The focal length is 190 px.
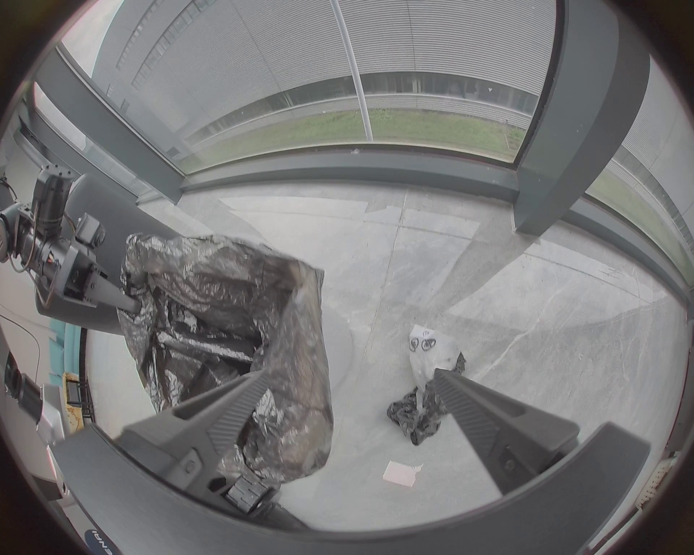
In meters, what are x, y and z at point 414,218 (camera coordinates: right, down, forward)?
(0.151, -0.135, 0.394)

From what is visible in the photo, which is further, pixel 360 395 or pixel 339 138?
pixel 339 138

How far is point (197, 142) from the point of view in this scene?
54.5 centimetres

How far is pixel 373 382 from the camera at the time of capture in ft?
1.030

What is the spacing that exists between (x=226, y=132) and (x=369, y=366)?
33.53 inches

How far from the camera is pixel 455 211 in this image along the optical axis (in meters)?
0.372

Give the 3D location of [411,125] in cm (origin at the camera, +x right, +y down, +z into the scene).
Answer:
(15.2, -35.8, 35.3)

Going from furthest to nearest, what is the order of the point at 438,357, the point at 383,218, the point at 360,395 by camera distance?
1. the point at 383,218
2. the point at 360,395
3. the point at 438,357

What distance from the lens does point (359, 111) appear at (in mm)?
364

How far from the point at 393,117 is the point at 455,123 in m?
0.141

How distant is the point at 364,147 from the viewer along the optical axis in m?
0.438

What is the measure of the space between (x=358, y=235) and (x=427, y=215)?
0.162 meters

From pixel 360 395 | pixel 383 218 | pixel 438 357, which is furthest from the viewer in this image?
pixel 383 218

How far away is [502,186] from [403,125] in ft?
0.879

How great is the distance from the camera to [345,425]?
299 mm

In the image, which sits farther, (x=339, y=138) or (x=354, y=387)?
(x=339, y=138)

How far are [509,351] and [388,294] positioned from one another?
25.7cm

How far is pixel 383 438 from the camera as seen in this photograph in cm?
27.5

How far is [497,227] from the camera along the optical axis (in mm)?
336

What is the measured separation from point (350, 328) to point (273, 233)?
32.6 cm

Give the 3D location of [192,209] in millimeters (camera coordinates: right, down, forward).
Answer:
(-718, -323, 694)

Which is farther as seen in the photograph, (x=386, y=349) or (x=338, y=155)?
(x=338, y=155)

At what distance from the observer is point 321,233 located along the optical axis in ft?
1.454
